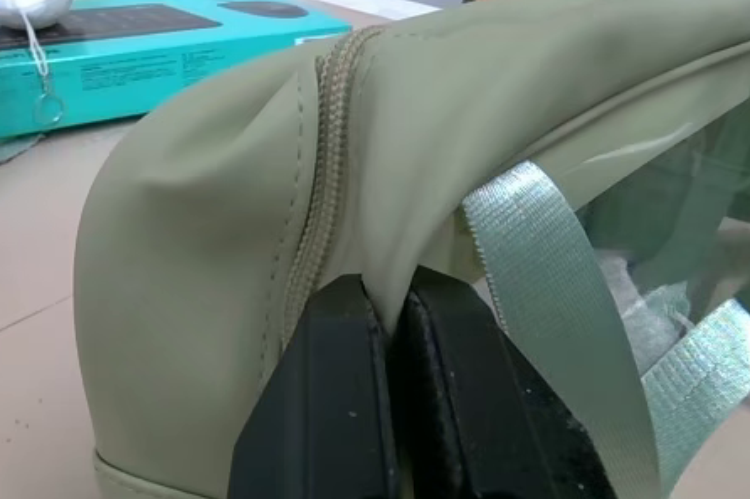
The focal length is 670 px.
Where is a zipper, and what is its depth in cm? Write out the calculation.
Position in the image: (337, 68)
Opposite edges: (283, 343), (352, 34)
Span in pixels = sqrt((352 - 283)**2 + (343 - 34)**2) = 317 px
True span ~ 5.5 cm
Depth = focal length * true span / span in pixels = 670 * 5.5 / 317 = 11.6 cm
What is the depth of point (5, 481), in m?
0.21
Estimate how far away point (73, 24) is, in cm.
45.9
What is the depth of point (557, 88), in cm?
11.0
